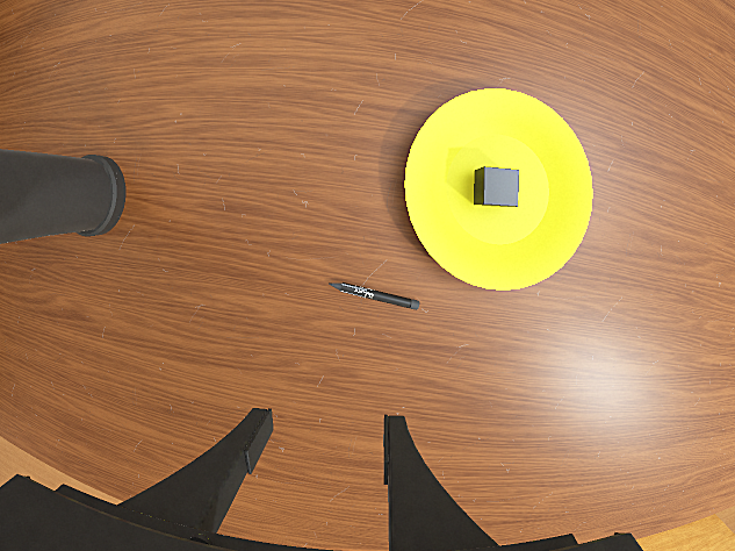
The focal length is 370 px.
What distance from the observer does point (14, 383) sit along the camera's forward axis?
15.14 inches

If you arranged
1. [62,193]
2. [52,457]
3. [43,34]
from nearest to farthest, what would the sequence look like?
[62,193] < [43,34] < [52,457]

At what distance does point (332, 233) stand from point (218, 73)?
0.661 feet

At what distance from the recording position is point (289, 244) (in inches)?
13.60

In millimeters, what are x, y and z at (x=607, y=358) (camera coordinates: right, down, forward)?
(277, 96, 363)

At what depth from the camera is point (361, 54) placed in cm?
31.4

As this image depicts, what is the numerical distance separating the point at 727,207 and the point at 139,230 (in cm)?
72.2

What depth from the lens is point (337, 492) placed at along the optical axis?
0.394 metres

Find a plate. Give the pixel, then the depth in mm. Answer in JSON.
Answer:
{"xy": [498, 231], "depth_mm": 337}

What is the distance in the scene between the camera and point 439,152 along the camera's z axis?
1.048ft

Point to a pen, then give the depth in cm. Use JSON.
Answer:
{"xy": [376, 295], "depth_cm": 34.3}

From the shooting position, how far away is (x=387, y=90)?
320 mm

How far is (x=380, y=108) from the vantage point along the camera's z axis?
1.060 feet

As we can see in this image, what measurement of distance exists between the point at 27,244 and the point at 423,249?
1.639 feet

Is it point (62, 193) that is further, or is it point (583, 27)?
point (583, 27)

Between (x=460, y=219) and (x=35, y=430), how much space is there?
695 mm

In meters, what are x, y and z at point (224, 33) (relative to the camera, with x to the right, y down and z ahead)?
(-0.147, -0.248, 0.309)

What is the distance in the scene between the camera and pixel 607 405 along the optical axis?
1.225 ft

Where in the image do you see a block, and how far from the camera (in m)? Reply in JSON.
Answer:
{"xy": [496, 186], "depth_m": 0.298}

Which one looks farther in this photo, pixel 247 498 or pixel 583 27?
pixel 247 498
